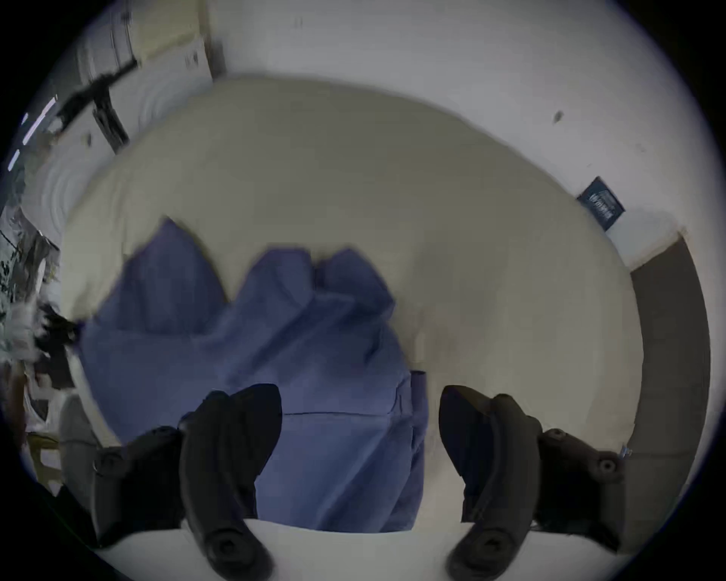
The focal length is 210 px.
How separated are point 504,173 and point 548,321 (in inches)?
11.23

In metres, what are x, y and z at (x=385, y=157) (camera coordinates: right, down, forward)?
(0.034, -0.202, 0.285)

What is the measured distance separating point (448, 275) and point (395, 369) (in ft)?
0.382

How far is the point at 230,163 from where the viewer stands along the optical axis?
0.260 metres

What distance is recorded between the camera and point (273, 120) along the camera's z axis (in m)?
0.310

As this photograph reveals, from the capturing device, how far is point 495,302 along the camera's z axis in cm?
22.1

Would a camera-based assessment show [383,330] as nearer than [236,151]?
Yes

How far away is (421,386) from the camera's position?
187 mm

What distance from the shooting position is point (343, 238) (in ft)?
0.751

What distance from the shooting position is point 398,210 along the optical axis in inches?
9.82

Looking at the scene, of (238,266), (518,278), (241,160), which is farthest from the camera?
(241,160)

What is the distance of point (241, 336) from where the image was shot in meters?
0.186

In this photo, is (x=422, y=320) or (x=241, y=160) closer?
(x=422, y=320)

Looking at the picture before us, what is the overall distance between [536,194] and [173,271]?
24.33 inches

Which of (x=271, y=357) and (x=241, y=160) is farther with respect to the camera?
(x=241, y=160)

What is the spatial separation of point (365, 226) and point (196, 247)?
0.686 feet

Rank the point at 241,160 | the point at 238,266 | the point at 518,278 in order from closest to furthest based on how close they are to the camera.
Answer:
the point at 238,266 < the point at 518,278 < the point at 241,160

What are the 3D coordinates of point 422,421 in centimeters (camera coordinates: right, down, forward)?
(5.7, 12.5, 17.7)

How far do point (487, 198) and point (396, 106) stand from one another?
12.21 inches

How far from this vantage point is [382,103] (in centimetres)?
36.6

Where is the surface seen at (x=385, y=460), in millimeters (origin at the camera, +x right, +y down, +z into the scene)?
(22, 162, 164)

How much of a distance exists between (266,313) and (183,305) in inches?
4.46

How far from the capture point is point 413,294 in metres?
0.215
